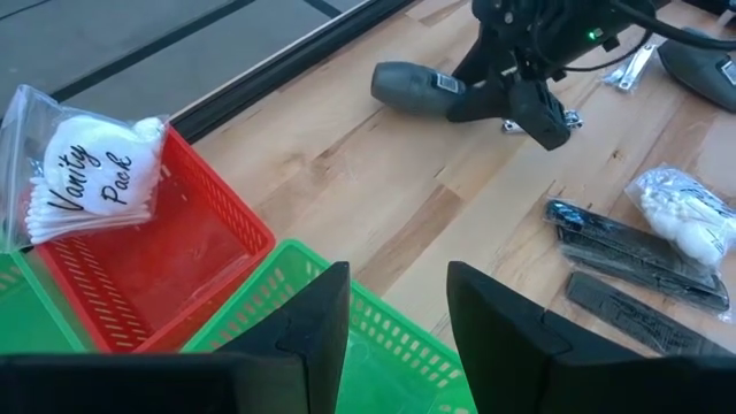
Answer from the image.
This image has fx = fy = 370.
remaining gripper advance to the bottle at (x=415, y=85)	27.5 cm.
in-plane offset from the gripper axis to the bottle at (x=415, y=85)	3.2 cm to the right / 4.6 cm up.
